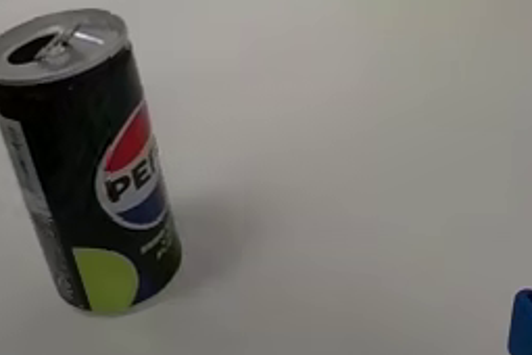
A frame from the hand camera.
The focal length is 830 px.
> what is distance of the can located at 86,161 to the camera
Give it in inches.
10.8 inches.
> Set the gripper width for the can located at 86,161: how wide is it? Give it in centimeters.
4.9 centimeters.
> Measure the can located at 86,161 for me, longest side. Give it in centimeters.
11.4 centimeters.
